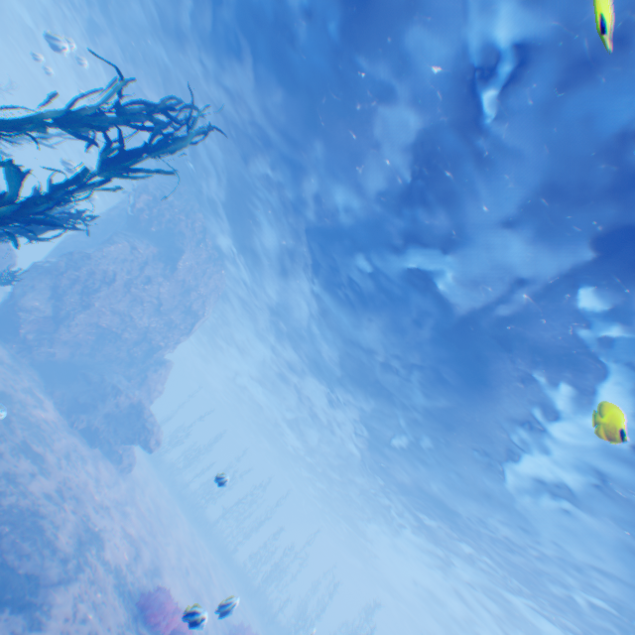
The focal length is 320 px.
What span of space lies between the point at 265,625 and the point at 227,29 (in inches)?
1533

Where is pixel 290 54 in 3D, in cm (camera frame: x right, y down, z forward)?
(-89, -859, 1035)

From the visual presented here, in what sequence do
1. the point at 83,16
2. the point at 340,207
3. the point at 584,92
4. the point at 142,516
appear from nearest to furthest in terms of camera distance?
1. the point at 584,92
2. the point at 340,207
3. the point at 142,516
4. the point at 83,16

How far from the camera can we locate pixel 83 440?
1619 centimetres

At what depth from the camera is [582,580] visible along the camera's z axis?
46.7 feet

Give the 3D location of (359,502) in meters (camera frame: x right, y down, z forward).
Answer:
(4.42, 19.41, 33.31)

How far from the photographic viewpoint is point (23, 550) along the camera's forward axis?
283 inches

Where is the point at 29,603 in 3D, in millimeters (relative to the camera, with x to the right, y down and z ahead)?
(-5755, 5716, 6340)

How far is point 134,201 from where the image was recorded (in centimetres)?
1955

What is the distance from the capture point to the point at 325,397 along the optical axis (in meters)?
24.2

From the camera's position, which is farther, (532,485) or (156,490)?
(156,490)

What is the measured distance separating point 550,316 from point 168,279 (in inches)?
802

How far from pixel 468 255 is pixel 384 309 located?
4.73 m

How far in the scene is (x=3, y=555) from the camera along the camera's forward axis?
6.70 metres

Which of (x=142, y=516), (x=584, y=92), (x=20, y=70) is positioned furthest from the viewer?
(x=20, y=70)

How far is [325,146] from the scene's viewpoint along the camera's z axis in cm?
1134

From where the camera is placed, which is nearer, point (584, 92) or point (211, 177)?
point (584, 92)

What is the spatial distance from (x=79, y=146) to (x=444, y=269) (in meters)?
44.1

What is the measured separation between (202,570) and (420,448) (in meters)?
15.7

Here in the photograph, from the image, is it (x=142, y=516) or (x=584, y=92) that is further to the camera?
(x=142, y=516)

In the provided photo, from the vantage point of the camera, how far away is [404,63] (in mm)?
8148

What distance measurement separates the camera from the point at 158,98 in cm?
1791

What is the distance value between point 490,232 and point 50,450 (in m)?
16.6
